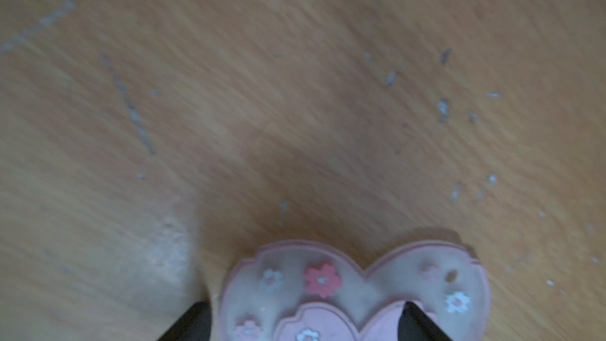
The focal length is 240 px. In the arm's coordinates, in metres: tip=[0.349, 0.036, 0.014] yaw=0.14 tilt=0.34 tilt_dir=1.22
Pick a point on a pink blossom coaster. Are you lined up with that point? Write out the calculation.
Pink blossom coaster: pixel (308, 313)
Where the gripper would land: (290, 296)
Error right in the image ≈ 0.008 m
Error up in the image ≈ -0.008 m
Image right, in the arm's axes = (cos(yaw), sin(yaw)) = (cos(0.14), sin(0.14)) = (0.990, 0.140)
Image up, in the arm's axes = (-sin(yaw), cos(yaw)) = (-0.140, 0.990)
Move = error right × image right + error up × image up = 0.008 × (0.990, 0.140) + (-0.008) × (-0.140, 0.990) = (0.009, -0.007) m
Goal = tip + move = (0.349, 0.036) + (0.009, -0.007) = (0.358, 0.029) m
Distance to move = √(0.009² + (-0.007)²) = 0.011 m
Lined up (within 0.02 m)? 0.011 < 0.02, so yes
